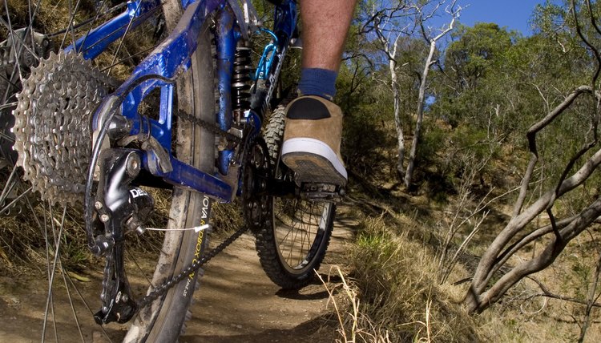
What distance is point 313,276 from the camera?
3.05 metres

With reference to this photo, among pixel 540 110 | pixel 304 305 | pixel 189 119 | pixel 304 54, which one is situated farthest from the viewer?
pixel 540 110

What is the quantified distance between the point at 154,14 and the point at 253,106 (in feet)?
1.69

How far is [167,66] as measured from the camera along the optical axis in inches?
54.5

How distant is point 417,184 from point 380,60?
8211mm

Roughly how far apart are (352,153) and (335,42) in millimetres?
23664

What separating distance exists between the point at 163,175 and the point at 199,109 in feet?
1.08

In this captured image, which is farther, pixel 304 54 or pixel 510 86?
pixel 510 86

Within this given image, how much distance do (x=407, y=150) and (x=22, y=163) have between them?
3061cm

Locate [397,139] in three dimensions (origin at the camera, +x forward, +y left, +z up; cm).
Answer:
(3019, -580, 188)

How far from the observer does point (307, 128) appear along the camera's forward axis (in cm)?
180

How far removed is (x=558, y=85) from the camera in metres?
17.3

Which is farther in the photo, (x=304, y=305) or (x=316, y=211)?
(x=316, y=211)

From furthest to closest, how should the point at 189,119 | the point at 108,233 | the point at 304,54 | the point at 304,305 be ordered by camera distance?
the point at 304,305 > the point at 304,54 > the point at 189,119 > the point at 108,233

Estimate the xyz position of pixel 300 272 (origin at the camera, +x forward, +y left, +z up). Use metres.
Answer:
(2.80, 0.00, -0.56)

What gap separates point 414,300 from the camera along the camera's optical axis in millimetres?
2850

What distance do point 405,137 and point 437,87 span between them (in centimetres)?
589

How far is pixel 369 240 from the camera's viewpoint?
3.88 m

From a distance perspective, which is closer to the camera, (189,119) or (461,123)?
(189,119)

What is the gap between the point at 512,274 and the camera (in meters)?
5.68

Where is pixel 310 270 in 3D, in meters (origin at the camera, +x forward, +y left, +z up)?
(2.92, -0.06, -0.57)

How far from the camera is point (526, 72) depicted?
2384 centimetres

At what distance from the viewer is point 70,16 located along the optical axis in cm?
135
